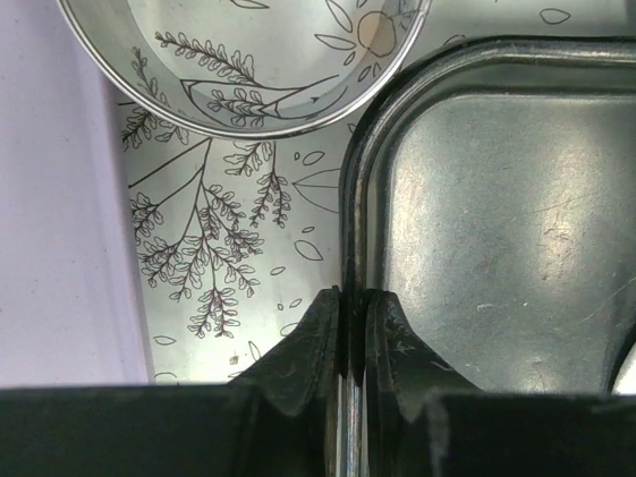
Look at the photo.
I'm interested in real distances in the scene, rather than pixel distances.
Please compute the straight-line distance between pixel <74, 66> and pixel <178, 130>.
1.1 in
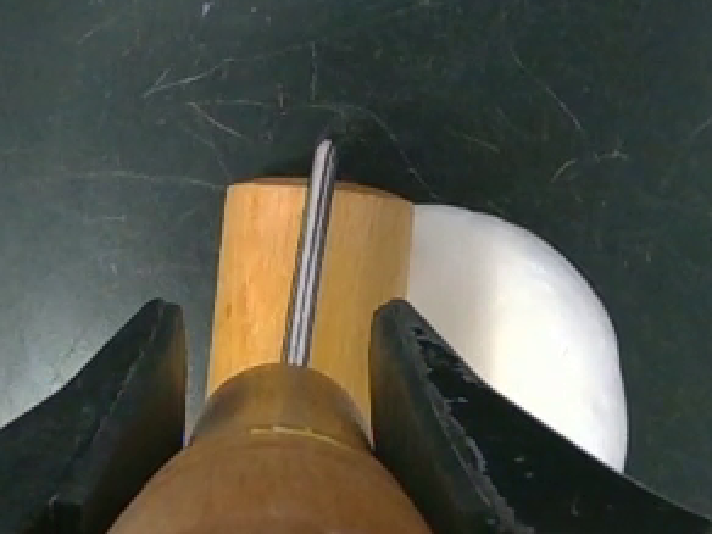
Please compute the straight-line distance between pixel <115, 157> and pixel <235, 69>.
1.4 in
